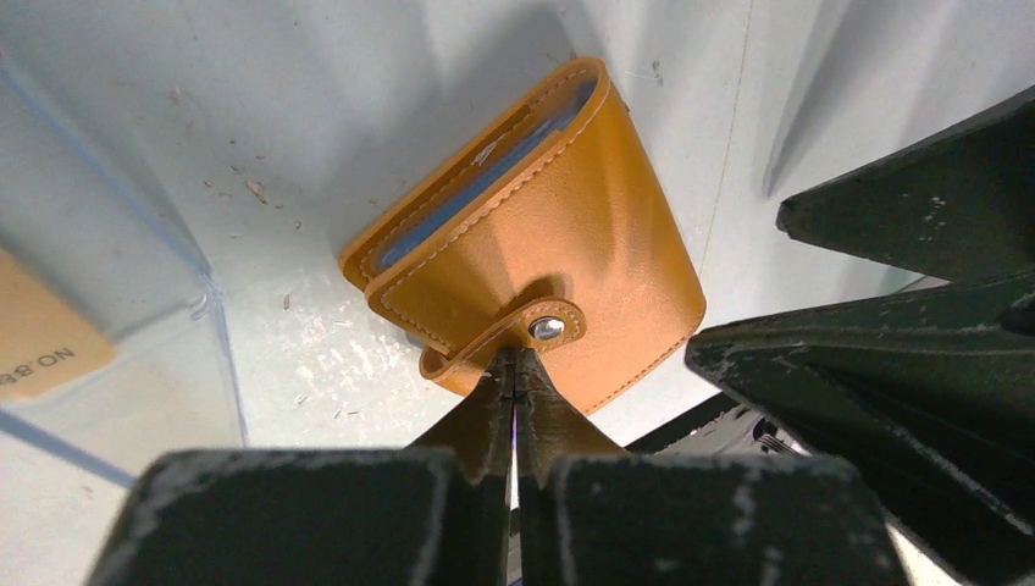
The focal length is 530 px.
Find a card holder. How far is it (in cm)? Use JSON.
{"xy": [522, 255], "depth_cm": 12.6}
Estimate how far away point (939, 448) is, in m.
0.104
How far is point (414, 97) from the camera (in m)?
0.109
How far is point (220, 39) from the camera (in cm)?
8.7
